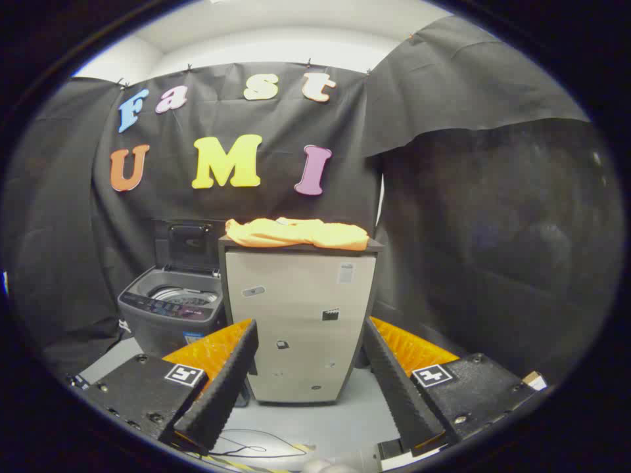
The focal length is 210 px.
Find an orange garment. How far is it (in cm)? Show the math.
Pixel: (298, 233)
Edge pixels: (225, 231), (369, 236)
Size in the image = sqrt((369 - 225)^2 + (236 - 231)^2) = 144 px
Actual size ≈ 34.3 cm
Depth = focal length * actual size / size in the image = 210 * 34.3 / 144 = 50.0 cm
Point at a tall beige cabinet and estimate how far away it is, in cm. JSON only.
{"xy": [298, 315], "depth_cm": 50.8}
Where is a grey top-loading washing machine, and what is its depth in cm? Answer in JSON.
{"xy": [171, 309], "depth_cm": 46.8}
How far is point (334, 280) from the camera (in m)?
0.499
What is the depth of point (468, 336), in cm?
51.8
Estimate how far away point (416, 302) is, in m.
0.801
